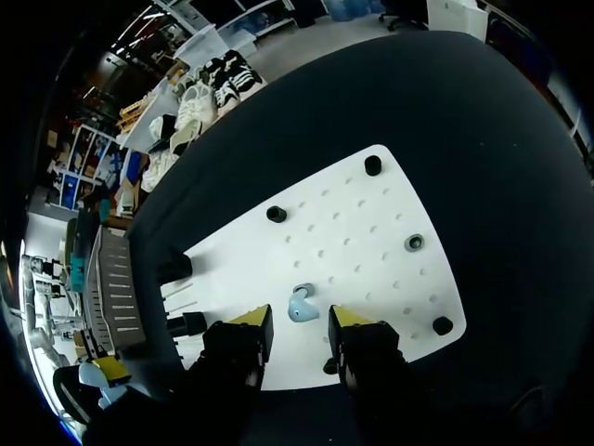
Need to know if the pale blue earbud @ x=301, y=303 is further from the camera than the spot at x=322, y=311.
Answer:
No.
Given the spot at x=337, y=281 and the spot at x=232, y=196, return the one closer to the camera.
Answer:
The spot at x=337, y=281.
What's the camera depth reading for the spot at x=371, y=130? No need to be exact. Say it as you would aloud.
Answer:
Fifteen centimetres.
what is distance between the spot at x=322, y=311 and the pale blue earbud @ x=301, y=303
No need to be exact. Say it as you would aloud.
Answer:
Three centimetres.
